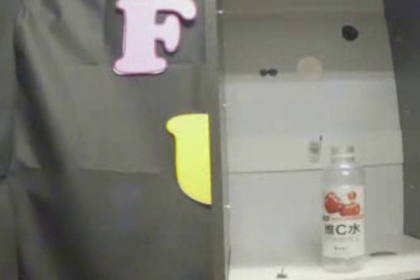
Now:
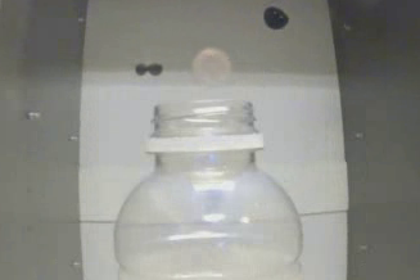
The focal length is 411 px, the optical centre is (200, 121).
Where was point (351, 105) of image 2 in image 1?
[403, 91]
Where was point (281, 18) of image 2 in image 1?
[354, 33]
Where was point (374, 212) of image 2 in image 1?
[418, 163]
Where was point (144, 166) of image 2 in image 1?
[270, 136]
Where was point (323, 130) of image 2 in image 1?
[386, 110]
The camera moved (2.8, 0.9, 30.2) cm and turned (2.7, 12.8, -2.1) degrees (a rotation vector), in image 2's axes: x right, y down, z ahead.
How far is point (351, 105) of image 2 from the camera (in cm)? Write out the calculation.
In image 1: (403, 91)
Lens distortion: too large to triangulate
Estimated depth ≈ 53.5 cm
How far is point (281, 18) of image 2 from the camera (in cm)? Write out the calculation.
In image 1: (354, 33)
Lens distortion: too large to triangulate
Estimated depth ≈ 60.4 cm
